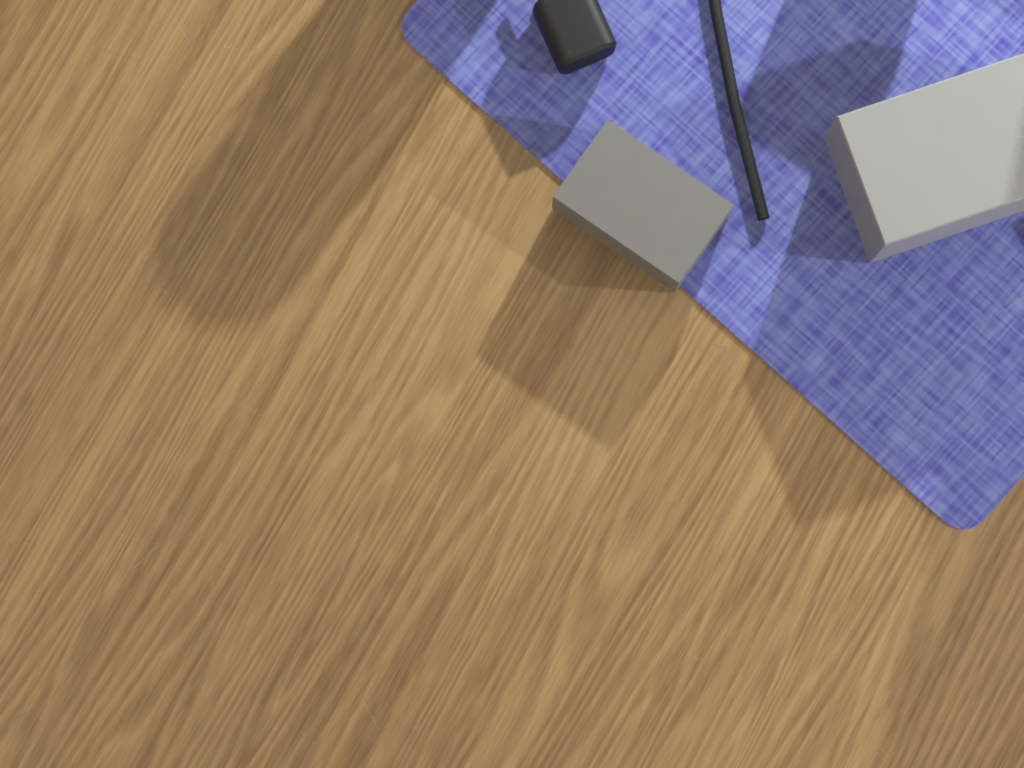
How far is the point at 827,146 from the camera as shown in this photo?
124.9cm

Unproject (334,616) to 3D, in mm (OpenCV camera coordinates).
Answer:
(-91, 120, 1220)

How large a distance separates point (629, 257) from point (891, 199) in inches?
5.45

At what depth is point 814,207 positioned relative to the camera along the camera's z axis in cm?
124.7

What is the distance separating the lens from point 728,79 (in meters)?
1.249

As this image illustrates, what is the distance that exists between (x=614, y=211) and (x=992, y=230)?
0.202 meters

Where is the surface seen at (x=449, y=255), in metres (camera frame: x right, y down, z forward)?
(-0.033, -0.068, 1.245)

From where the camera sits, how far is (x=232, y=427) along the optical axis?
48.54 inches

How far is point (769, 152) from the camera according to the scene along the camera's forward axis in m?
1.251

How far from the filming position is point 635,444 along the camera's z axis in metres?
1.232

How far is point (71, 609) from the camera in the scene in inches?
48.06

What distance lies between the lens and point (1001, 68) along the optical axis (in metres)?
1.205

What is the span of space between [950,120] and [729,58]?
124 millimetres

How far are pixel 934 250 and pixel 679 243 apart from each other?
0.140 meters
